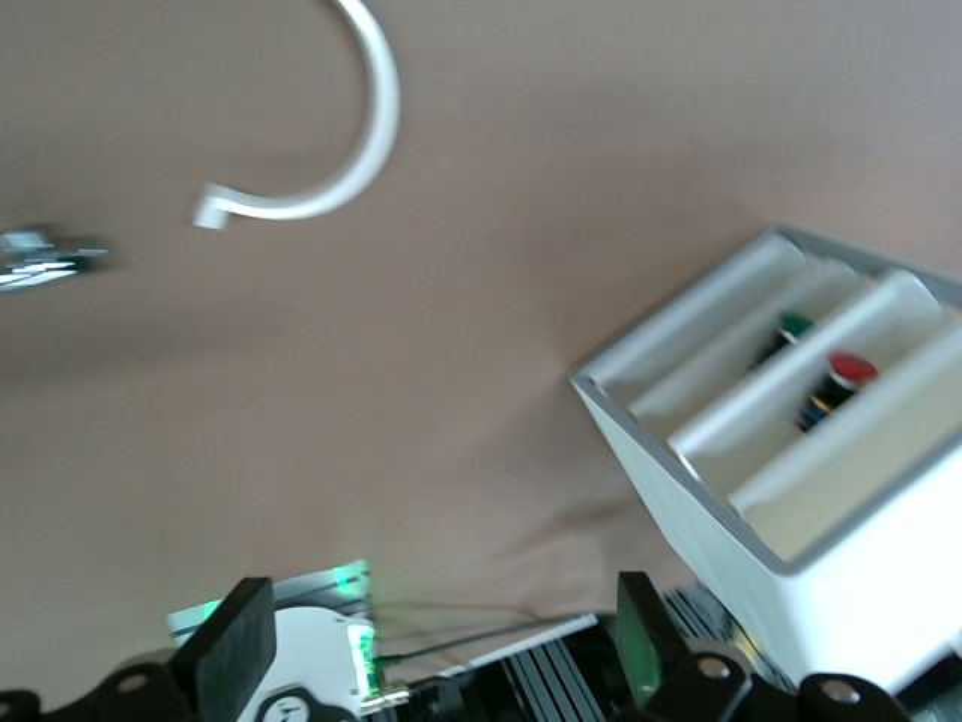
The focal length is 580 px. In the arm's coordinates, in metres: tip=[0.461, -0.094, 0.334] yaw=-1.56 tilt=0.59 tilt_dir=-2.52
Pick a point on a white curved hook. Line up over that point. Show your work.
White curved hook: at (221, 202)
Spot straight below the gripper: (304, 225)
Gap right in the image ~ -0.052 m
Gap up in the image ~ 0.029 m
Image right, in the arm's axes = (cos(yaw), sin(yaw)) = (cos(-1.56), sin(-1.56)) = (0.011, -1.000)
Image up, in the arm's axes = (-sin(yaw), cos(yaw)) = (1.000, 0.011)
Move = gap right * image right + gap up * image up = -0.052 * (0.011, -1.000) + 0.029 * (1.000, 0.011) = (0.028, 0.052) m
New position = tip + move = (0.461, -0.094) + (0.028, 0.052) = (0.489, -0.042) m
Length of the move = sqrt(0.028**2 + 0.052**2) = 0.059 m
Already lined up (within 0.02 m)? 0.059 >= 0.02, so no
